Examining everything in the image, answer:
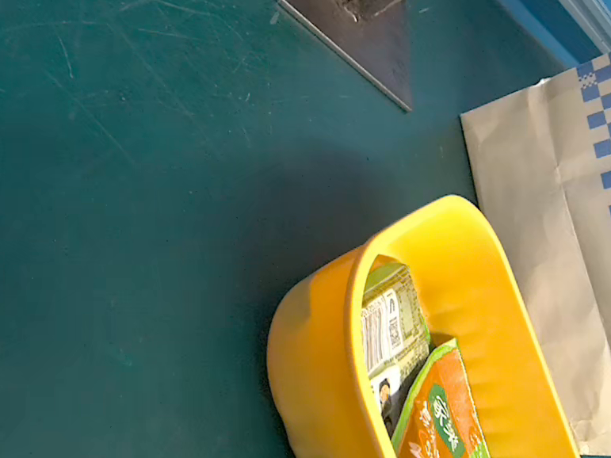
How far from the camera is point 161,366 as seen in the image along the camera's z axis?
0.205m

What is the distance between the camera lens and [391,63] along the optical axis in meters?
0.379

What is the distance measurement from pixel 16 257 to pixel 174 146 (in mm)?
79

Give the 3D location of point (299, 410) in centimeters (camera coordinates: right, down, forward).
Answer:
(-0.3, 6.8, 21.9)

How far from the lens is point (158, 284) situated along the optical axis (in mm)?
211

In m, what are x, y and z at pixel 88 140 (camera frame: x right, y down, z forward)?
(-0.084, -0.032, 0.202)

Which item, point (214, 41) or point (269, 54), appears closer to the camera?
point (214, 41)

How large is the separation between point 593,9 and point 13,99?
2.236ft

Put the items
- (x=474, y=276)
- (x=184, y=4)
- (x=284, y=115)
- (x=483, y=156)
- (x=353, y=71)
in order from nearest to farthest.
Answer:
(x=184, y=4)
(x=284, y=115)
(x=474, y=276)
(x=353, y=71)
(x=483, y=156)

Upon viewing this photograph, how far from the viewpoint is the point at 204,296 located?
22.5 centimetres

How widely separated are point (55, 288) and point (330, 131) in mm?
180

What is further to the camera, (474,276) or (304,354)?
(474,276)

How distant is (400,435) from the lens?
0.261 metres

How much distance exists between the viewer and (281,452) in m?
0.237

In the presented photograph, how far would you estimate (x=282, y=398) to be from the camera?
8.89 inches

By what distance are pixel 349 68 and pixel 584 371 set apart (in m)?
0.259

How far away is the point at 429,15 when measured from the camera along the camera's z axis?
45.1cm

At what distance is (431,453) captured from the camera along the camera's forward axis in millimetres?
277

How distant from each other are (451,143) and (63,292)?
327 millimetres

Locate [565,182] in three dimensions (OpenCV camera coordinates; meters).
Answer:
(0.194, -0.033, 0.397)

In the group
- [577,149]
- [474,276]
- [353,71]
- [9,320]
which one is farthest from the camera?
[577,149]

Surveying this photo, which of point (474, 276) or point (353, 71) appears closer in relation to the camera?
point (474, 276)

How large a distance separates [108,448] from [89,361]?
1.10 inches
